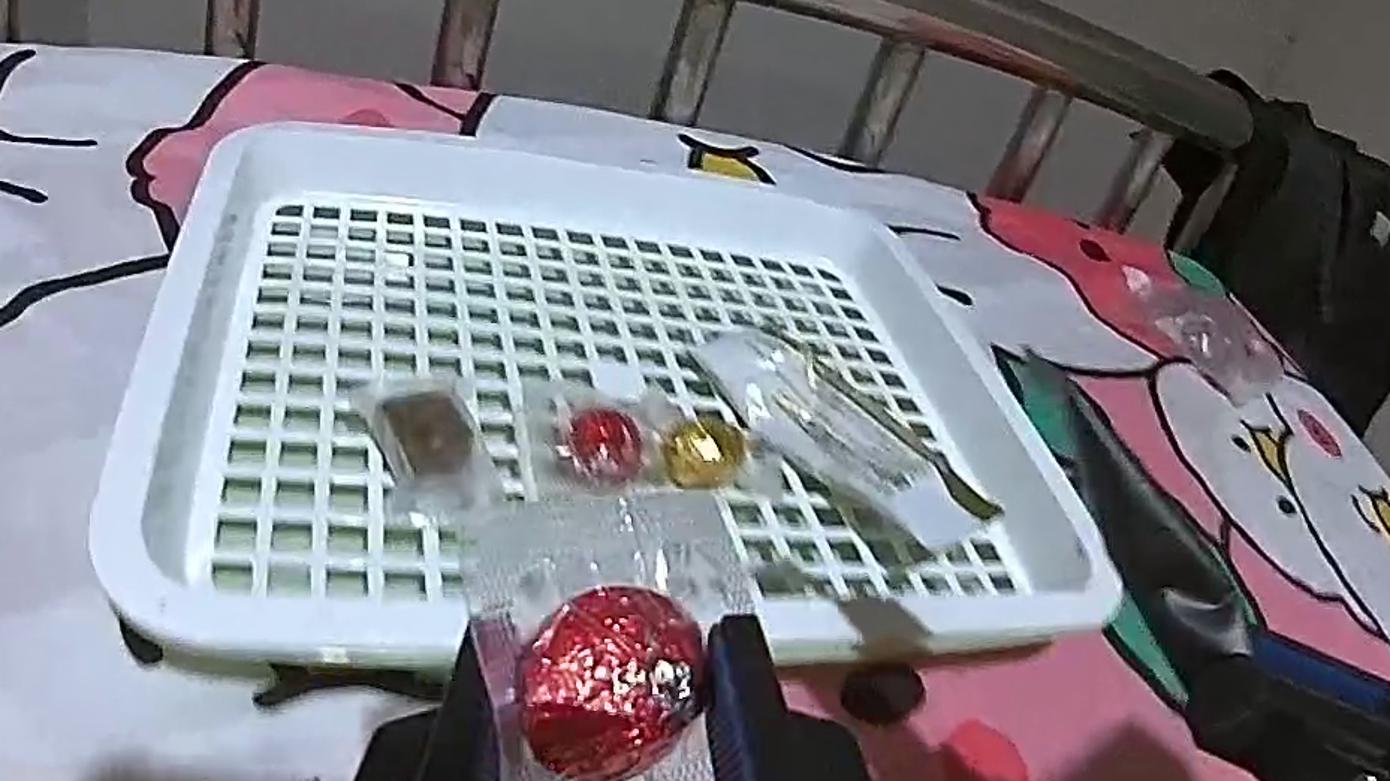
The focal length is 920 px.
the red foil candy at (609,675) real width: 3 centimeters.
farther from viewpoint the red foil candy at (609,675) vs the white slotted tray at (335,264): The white slotted tray.
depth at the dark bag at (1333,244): 68 centimeters.
